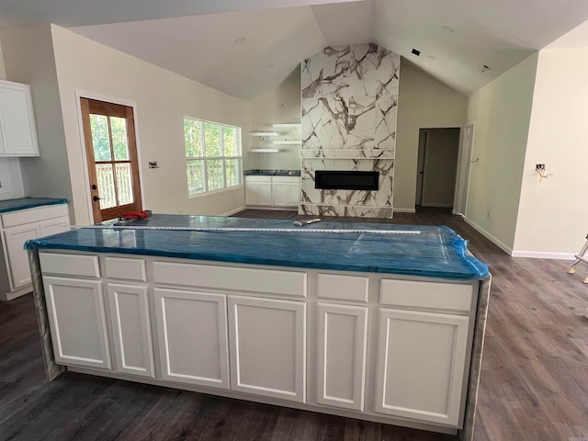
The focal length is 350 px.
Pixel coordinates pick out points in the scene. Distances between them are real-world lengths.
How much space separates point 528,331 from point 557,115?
2.84 metres

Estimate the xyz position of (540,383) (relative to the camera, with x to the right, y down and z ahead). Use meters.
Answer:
(1.48, 0.98, 2.07)

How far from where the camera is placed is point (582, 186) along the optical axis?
4180mm

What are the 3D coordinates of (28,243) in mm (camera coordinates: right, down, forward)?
(-1474, 130, 1915)

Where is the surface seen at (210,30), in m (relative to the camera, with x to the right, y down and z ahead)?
(-1.09, -2.49, 4.53)

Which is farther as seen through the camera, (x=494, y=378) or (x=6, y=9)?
(x=6, y=9)

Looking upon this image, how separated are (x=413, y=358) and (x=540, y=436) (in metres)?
0.77

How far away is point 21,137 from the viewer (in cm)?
343

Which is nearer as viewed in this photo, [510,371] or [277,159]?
[510,371]

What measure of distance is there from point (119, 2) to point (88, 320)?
2.43 metres

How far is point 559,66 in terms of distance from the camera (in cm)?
397

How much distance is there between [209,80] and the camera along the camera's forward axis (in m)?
6.05

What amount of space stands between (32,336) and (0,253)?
1.01m

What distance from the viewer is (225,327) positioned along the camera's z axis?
5.85ft

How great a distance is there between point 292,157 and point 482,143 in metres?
4.02

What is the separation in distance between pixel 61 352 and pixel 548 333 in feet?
11.1

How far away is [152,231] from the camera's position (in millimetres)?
2146

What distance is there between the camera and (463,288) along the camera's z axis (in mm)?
1452

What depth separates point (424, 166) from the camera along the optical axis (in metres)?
8.54

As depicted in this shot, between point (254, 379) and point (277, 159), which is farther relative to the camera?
point (277, 159)

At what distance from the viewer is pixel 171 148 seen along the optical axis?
5.31m

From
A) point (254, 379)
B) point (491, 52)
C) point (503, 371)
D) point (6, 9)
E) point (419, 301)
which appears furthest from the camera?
point (491, 52)

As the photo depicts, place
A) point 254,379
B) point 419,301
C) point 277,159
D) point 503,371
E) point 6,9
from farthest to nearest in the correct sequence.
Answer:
1. point 277,159
2. point 6,9
3. point 503,371
4. point 254,379
5. point 419,301
